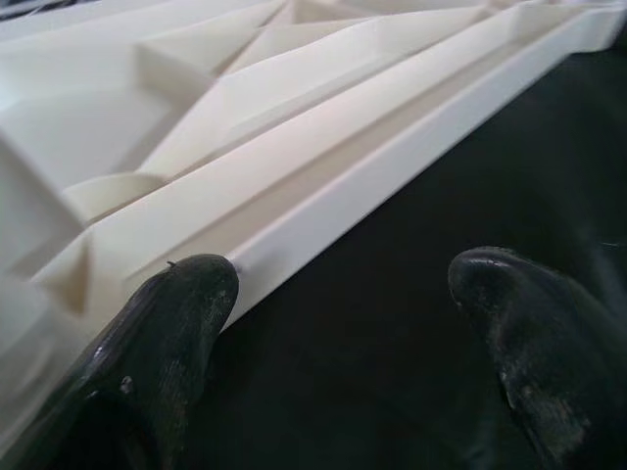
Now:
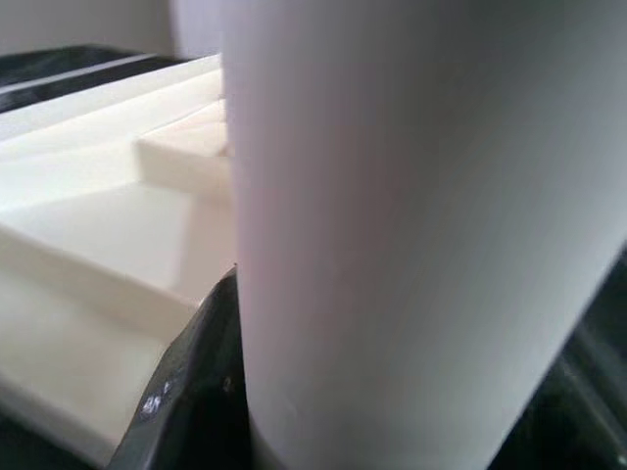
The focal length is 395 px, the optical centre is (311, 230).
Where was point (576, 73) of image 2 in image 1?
out of view
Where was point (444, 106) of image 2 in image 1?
out of view
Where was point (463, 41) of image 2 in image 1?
out of view
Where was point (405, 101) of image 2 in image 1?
out of view
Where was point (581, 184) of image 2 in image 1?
out of view
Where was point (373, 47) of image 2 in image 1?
out of view
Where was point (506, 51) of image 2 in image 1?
out of view
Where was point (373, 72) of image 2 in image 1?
out of view
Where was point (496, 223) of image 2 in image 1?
out of view
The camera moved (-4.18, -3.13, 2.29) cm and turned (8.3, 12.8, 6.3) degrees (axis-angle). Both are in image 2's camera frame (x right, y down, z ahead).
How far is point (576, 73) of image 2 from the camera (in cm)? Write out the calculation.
Match in image 1: out of view, so can't triangulate
Depth by eye ≈ 4.0 cm
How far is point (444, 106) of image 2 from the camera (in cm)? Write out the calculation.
Match in image 1: out of view, so can't triangulate
Depth by eye ≈ 4.2 cm
